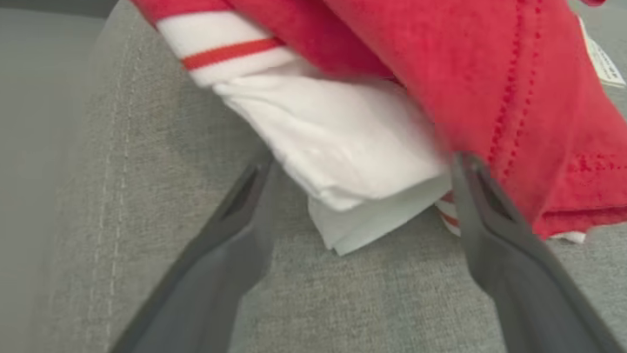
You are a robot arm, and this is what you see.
Q1. Distance of the seat near (360, 338) relative to pixel (351, 277) in meters? Digits only.
A1. 0.020

Q2. Estimate the distance between the camera and pixel (313, 297). Measure in meters. Digits only.
A2. 0.145

Q3. Which is further off, pixel (456, 327) or pixel (432, 72)?
A3. pixel (456, 327)

Q4. camera to the seat near (360, 338) distance pls
Measure in meters. Digits only.
A4. 0.138

Q5. How far is pixel (351, 277) from where the picture was taken in meters? Digits only.
A5. 0.147

Q6. pixel (280, 11) vs pixel (436, 324), which is further away
A6. pixel (436, 324)

Q7. What's the as-the-crow-flies distance from pixel (456, 327) to pixel (436, 324) in meters? Digits only.
A7. 0.007

Q8. Please report the distance between the lens and pixel (270, 312). Measure in meters. Digits only.
A8. 0.145

